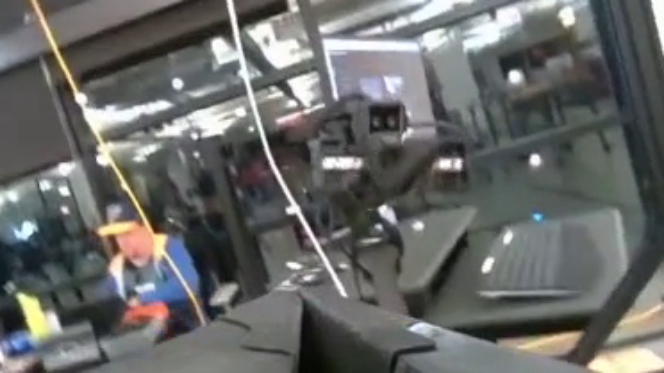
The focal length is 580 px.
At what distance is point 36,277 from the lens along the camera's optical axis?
2.976 metres

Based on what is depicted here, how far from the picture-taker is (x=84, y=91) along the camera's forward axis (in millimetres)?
2957

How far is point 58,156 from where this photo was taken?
2.944 m

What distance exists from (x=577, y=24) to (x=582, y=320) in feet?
8.273

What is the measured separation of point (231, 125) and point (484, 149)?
1334 millimetres

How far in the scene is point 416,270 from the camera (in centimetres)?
124.6

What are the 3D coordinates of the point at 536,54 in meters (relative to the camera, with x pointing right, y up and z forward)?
(1.022, 0.669, 3.176)

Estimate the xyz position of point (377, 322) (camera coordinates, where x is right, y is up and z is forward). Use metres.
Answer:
(0.006, -0.019, 0.082)

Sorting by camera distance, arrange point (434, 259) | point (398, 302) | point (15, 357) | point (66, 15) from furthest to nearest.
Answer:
1. point (66, 15)
2. point (15, 357)
3. point (434, 259)
4. point (398, 302)

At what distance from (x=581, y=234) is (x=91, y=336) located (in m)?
1.716

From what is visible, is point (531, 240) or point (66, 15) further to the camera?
point (66, 15)

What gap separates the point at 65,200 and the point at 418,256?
2.326m

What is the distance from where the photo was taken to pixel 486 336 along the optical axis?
3.594ft

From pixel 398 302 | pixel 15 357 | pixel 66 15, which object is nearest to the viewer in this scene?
pixel 398 302

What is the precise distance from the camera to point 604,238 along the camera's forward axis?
1.271 meters

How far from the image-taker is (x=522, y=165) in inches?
126.19

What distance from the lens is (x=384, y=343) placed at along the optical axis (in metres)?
0.071

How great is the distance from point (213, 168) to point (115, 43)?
2.724 ft

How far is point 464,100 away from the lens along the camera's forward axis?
10.390ft

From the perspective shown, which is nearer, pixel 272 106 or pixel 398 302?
pixel 398 302

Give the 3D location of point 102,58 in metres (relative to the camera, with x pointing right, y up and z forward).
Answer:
(-1.208, 0.679, 2.932)

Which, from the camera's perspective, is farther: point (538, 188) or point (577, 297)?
point (538, 188)

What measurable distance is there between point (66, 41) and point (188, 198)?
103.7 cm
